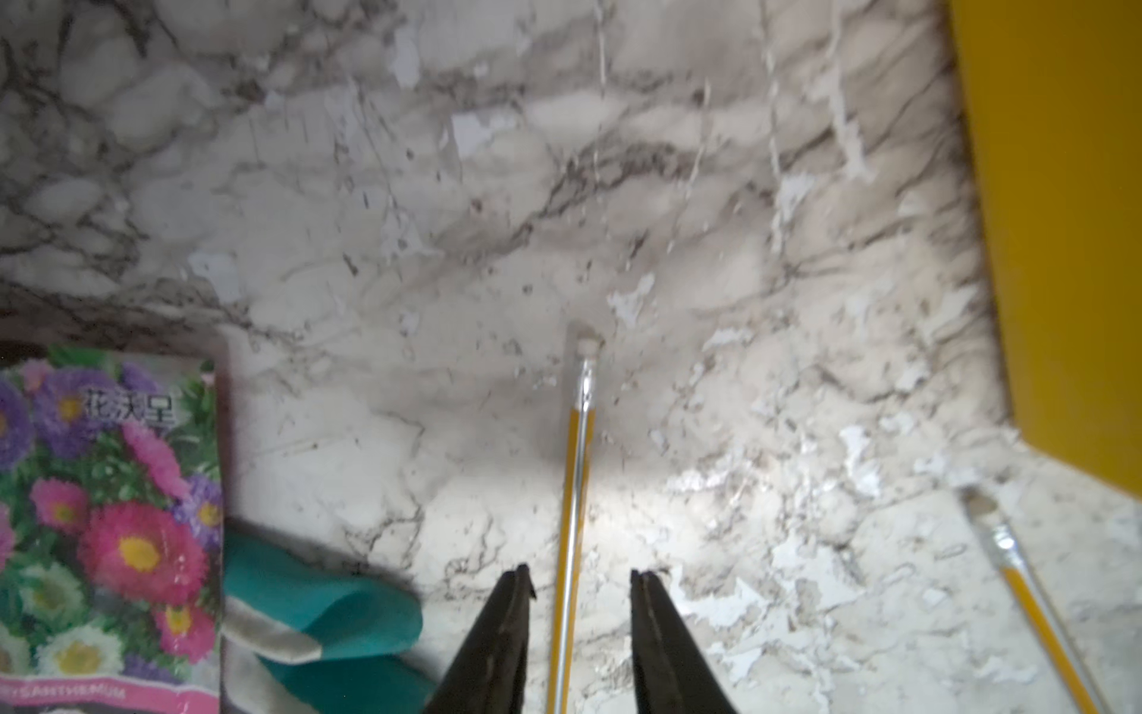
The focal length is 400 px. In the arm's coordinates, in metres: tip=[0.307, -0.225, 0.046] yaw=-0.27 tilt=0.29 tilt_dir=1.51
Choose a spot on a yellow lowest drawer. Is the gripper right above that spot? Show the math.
Yellow lowest drawer: pixel (1048, 55)
Spot straight below the gripper: (582, 512)
Offset right in the image ≈ 0.085 m
Offset up in the image ≈ 0.105 m
Image right, in the arm's axes = (cos(yaw), sin(yaw)) = (cos(-0.27), sin(-0.27)) = (0.964, -0.267)
Image up, in the arm's axes = (-sin(yaw), cos(yaw)) = (0.267, 0.964)
Move = offset right · image right + offset up · image up = 0.085 · (0.964, -0.267) + 0.105 · (0.267, 0.964) = (0.110, 0.079) m
Goal = tip + move = (0.307, -0.225) + (0.110, 0.079) = (0.417, -0.146) m
Length of the move = √(0.110² + 0.079²) = 0.135 m
Lined up (within 0.02 m)? 0.135 ≥ 0.02, so no
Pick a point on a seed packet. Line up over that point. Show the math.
Seed packet: pixel (109, 442)
Spot straight below the gripper: (582, 512)
Offset right in the image ≈ -0.139 m
Offset up in the image ≈ 0.025 m
Image right, in the arm's axes = (cos(yaw), sin(yaw)) = (cos(-0.27), sin(-0.27)) = (0.964, -0.267)
Image up, in the arm's axes = (-sin(yaw), cos(yaw)) = (0.267, 0.964)
Move = offset right · image right + offset up · image up = -0.139 · (0.964, -0.267) + 0.025 · (0.267, 0.964) = (-0.127, 0.061) m
Goal = tip + move = (0.307, -0.225) + (-0.127, 0.061) = (0.180, -0.164) m
Length of the move = √((-0.127)² + 0.061²) = 0.141 m
Lined up before the move (within 0.02 m)? 0.141 ≥ 0.02, so no
